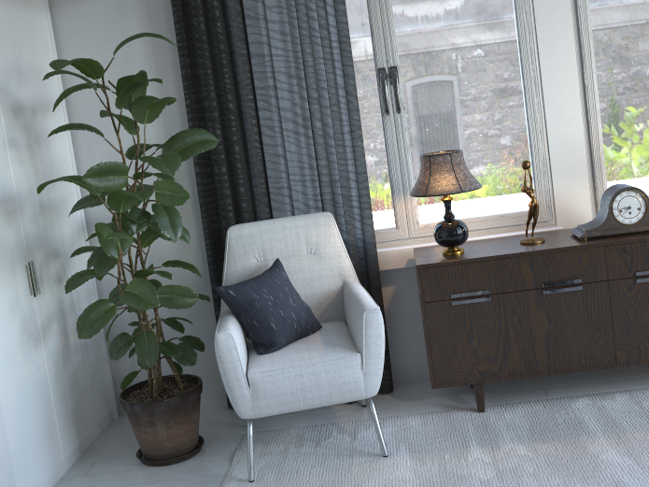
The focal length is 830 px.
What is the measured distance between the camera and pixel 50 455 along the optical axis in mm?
3101

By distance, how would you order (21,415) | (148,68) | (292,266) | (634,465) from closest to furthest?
(634,465) < (21,415) < (292,266) < (148,68)

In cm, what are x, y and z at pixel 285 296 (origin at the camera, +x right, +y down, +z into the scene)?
(-14, 20, 309)

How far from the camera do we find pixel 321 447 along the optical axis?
309cm

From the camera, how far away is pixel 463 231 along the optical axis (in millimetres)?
3139

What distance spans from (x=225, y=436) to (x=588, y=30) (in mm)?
2222

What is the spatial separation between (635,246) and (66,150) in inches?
92.1

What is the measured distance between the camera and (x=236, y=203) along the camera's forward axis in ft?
11.4

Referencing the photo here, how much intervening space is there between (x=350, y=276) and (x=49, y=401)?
123cm

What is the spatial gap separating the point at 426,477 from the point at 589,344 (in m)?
0.84

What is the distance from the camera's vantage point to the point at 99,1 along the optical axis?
3.50 metres

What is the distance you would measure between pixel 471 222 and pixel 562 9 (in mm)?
966

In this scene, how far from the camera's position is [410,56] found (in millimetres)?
3460

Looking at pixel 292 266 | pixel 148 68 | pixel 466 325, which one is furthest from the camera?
pixel 148 68

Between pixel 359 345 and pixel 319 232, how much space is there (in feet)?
1.94

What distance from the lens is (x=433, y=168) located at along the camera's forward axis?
10.1 ft

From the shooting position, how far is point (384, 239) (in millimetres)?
3569

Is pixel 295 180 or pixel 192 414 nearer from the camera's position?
pixel 192 414

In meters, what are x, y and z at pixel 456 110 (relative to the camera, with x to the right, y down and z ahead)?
(0.56, -0.56, 3.48)

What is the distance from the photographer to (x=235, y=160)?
3.42 meters

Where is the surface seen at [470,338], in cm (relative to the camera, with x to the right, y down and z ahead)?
(55, 36, 311)

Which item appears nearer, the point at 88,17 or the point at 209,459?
the point at 209,459

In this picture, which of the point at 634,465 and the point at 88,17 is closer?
the point at 634,465
